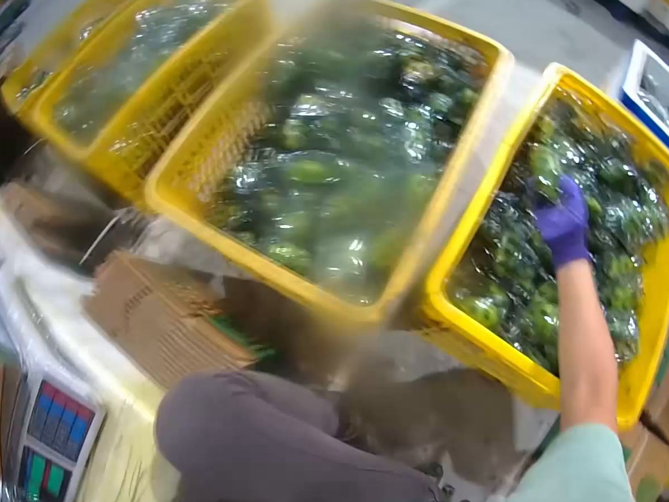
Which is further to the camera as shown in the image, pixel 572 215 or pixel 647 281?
pixel 647 281

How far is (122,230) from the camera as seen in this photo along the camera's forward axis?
2.477 ft

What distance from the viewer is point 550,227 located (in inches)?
17.23

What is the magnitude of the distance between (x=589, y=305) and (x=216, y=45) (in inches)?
33.42

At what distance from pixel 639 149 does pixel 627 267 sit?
27.6cm

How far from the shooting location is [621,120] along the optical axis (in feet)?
1.694

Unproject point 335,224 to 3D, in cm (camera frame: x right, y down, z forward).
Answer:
(0.1, -4.0, 53.4)

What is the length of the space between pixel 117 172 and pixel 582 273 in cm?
80.8

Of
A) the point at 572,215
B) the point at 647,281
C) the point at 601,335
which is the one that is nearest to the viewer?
the point at 601,335

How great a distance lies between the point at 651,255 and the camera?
1.552 ft

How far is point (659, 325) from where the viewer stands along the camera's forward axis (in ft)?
1.237

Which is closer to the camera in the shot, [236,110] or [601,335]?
[601,335]

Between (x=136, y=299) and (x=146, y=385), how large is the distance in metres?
0.140

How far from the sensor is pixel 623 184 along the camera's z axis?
546 mm

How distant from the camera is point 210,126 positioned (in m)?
0.549

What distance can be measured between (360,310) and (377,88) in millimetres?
455

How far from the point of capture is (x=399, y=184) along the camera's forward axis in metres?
0.525

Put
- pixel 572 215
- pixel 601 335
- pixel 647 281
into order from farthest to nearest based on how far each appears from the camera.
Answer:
pixel 647 281
pixel 572 215
pixel 601 335

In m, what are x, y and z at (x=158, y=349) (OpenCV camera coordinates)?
(-0.271, 0.144, 0.461)

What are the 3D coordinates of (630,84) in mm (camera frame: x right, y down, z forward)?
(678, -416, 520)

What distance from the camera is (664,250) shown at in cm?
44.8

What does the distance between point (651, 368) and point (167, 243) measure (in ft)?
3.314
